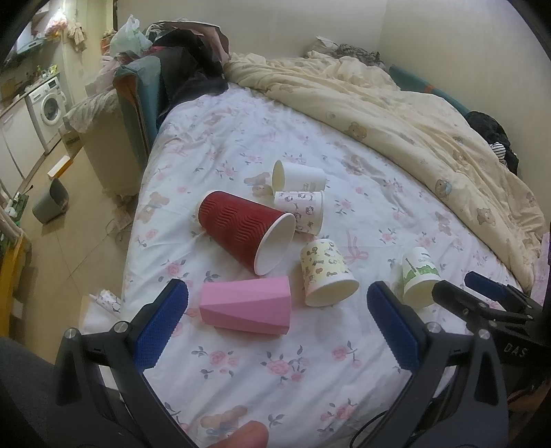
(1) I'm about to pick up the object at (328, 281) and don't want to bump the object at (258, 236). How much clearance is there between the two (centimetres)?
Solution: 2.3
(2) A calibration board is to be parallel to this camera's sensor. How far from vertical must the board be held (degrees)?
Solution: 51
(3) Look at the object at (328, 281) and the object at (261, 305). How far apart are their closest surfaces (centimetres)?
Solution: 2.7
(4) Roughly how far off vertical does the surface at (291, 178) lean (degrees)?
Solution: 52
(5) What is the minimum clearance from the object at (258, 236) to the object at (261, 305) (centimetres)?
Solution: 2.0
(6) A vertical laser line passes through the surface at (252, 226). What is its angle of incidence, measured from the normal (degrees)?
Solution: 32
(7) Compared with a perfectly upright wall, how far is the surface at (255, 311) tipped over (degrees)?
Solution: 60
